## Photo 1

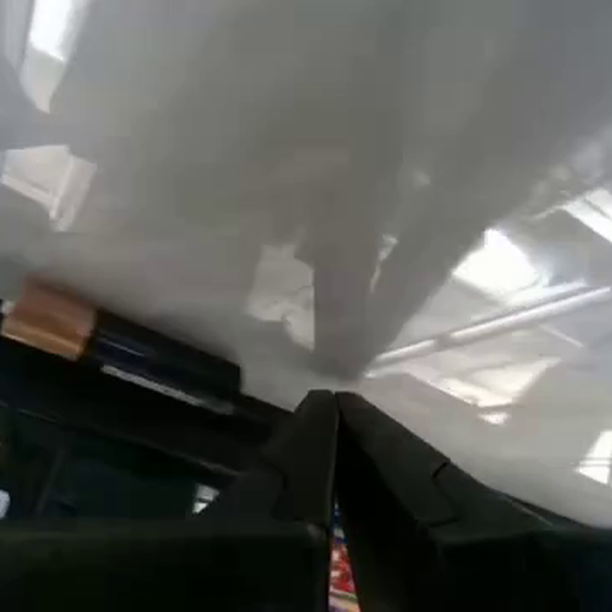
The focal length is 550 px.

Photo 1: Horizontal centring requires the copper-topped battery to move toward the right.
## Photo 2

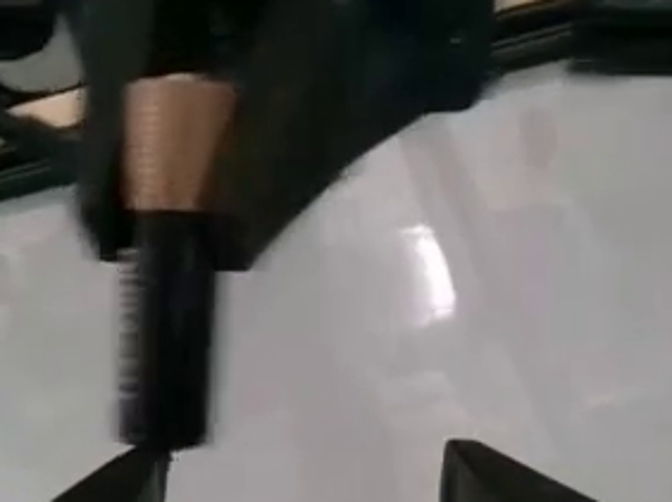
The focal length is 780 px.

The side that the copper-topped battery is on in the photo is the left.
